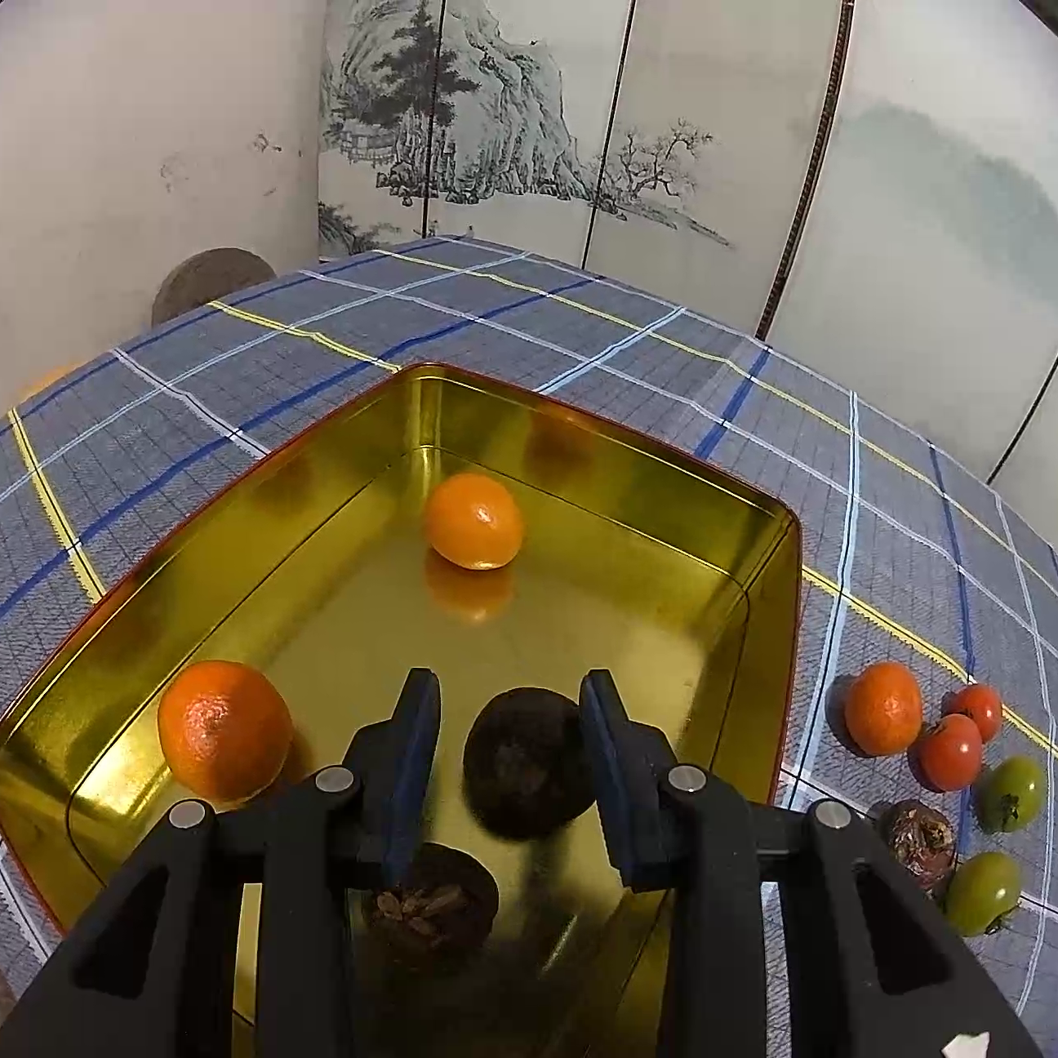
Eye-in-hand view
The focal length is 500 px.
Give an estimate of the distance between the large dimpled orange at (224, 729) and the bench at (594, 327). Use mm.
402mm
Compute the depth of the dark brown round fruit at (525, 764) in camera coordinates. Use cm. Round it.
12cm
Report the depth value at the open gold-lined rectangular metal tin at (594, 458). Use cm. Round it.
21cm
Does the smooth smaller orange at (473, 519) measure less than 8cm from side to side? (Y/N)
Y
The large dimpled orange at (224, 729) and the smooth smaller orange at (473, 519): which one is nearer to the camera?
The large dimpled orange
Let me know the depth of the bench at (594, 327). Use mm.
397mm
